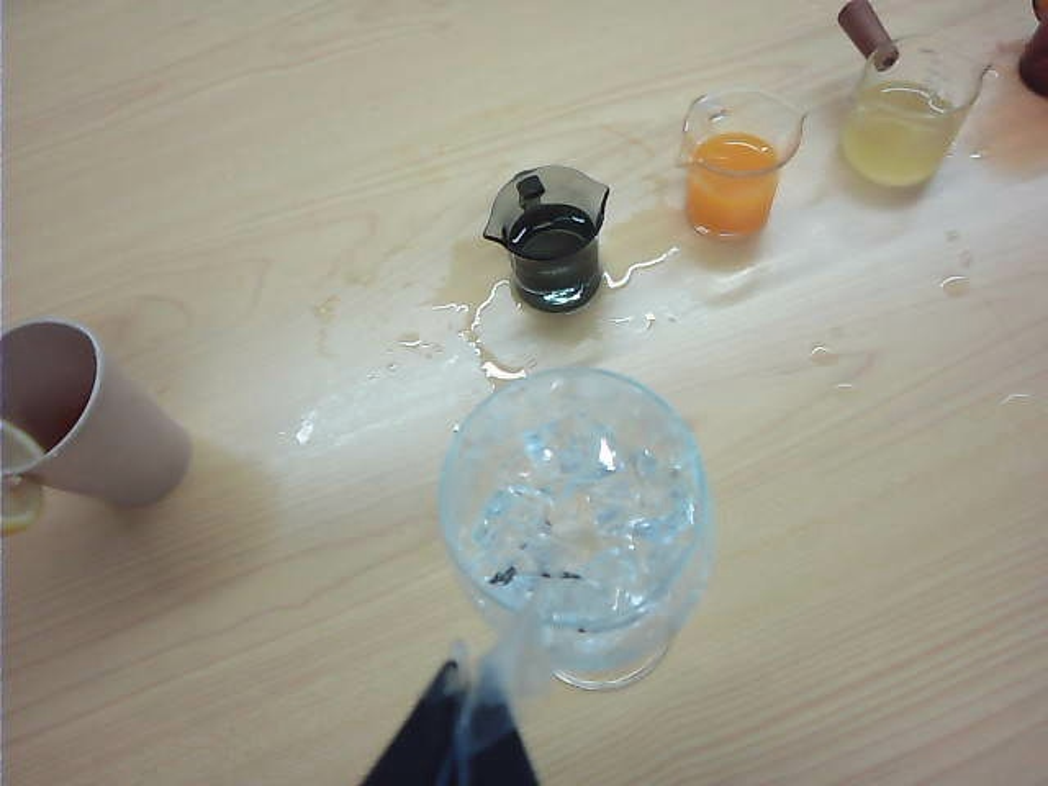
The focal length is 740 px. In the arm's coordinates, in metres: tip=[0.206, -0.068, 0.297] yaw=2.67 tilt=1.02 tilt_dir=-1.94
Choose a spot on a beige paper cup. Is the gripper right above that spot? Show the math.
Beige paper cup: at (110, 446)
Spot straight below the gripper: (616, 773)
Error right in the image ≈ -0.223 m
Error up in the image ≈ 0.130 m
Image right, in the arm's axes = (cos(yaw), sin(yaw)) = (cos(2.67), sin(2.67)) = (-0.891, 0.454)
Image up, in the arm's axes = (-sin(yaw), cos(yaw)) = (-0.454, -0.891)
Move = error right × image right + error up × image up = -0.223 × (-0.891, 0.454) + 0.130 × (-0.454, -0.891) = (0.140, -0.217) m
Target = tip + move = (0.206, -0.068) + (0.140, -0.217) = (0.346, -0.285) m
Distance to move = √(0.140² + (-0.217)²) = 0.258 m
Lined up (within 0.02 m)? 0.258 ≥ 0.02, so no
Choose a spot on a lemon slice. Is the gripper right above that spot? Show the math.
Lemon slice: at (23, 498)
Spot straight below the gripper: (616, 773)
Error right in the image ≈ -0.245 m
Error up in the image ≈ 0.100 m
Image right, in the arm's axes = (cos(yaw), sin(yaw)) = (cos(2.67), sin(2.67)) = (-0.891, 0.454)
Image up, in the arm's axes = (-sin(yaw), cos(yaw)) = (-0.454, -0.891)
Move = error right × image right + error up × image up = -0.245 × (-0.891, 0.454) + 0.100 × (-0.454, -0.891) = (0.173, -0.200) m
Target = tip + move = (0.206, -0.068) + (0.173, -0.200) = (0.379, -0.268) m
Distance to move = √(0.173² + (-0.200)²) = 0.264 m
Lined up (within 0.02 m)? 0.264 ≥ 0.02, so no
